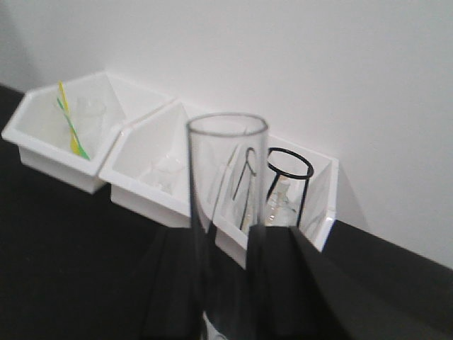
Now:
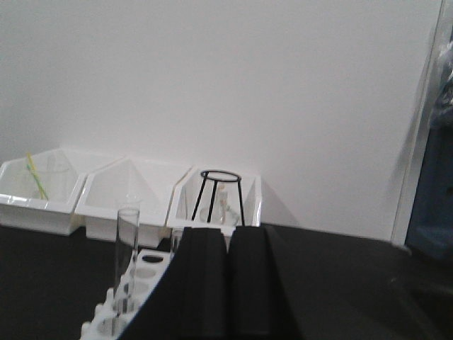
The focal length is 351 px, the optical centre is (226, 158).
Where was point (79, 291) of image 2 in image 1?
[81, 296]
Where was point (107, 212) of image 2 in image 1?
[136, 186]
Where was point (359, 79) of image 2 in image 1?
out of view
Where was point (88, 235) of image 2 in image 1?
[112, 200]
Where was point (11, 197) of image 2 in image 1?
[33, 140]
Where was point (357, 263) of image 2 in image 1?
[434, 312]
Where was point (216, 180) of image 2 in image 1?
[279, 172]
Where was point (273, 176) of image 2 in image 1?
[354, 165]
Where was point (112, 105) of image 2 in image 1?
[169, 30]
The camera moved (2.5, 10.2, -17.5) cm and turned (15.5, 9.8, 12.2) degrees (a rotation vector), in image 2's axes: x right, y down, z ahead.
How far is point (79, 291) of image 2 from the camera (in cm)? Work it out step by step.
Match in image 1: (81, 296)
Lens distortion: small
Corrected for the turn = (81, 296) rotated by (-15.5, -9.8, -12.2) degrees = (23, 489)
Parallax in y = 489 - 291 = 198 px
Pixels from centre = 489 - 158 = 331 px
Depth = (focal length × move down - pixels from centre × move ahead) / parallax = (351 × 10.2 - 331 × (-17.5)) / 198 = (3580.2 - (-5792.5)) / 198 = 9372.7 / 198 = 47.3 cm
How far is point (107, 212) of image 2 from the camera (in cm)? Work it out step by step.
Match in image 1: (136, 186)
Lens distortion: small
Corrected for the turn = (136, 186) rotated by (-15.5, -9.8, -12.2) degrees = (80, 319)
Parallax in y = 319 - 212 = 107 px
Pixels from centre = 319 - 158 = 161 px
Depth = (focal length × move down - pixels from centre × move ahead) / parallax = (351 × 10.2 - 161 × (-17.5)) / 107 = (3580.2 - (-2817.5)) / 107 = 6397.7 / 107 = 59.8 cm
